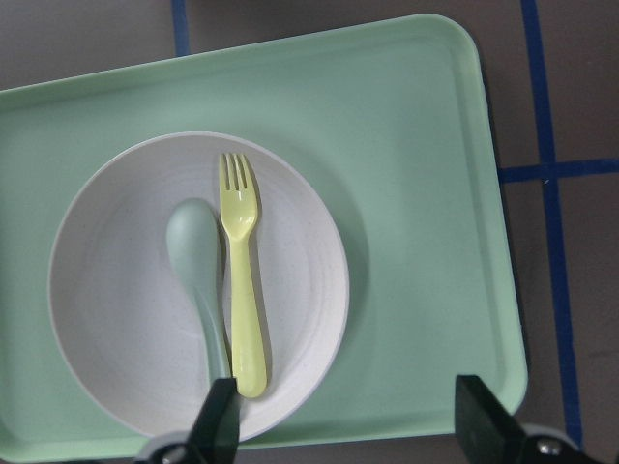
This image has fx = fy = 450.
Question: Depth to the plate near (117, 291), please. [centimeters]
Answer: 31.1 cm

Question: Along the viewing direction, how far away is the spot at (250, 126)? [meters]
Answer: 0.311 m

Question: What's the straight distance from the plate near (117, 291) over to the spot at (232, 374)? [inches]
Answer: 3.9 in

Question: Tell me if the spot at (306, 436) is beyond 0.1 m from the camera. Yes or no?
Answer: yes

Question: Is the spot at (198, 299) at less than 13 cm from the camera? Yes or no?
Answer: no

